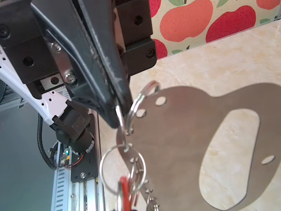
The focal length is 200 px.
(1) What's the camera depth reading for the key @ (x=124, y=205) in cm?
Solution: 8.8 centimeters
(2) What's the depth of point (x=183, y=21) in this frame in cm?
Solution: 73.4 centimeters
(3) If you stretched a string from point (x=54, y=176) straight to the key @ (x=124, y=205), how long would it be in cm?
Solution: 51.5 centimeters
